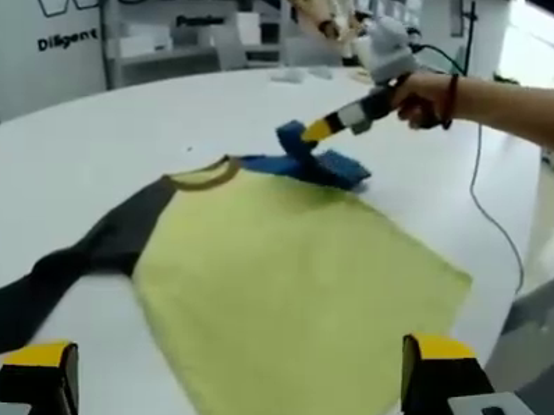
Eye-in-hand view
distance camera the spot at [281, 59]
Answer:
About 249.3 cm
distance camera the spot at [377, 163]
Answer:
About 58.4 cm
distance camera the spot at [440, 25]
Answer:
About 379.1 cm
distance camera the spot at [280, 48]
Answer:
About 241.5 cm
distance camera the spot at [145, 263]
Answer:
About 29.8 cm
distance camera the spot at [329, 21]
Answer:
About 135.5 cm
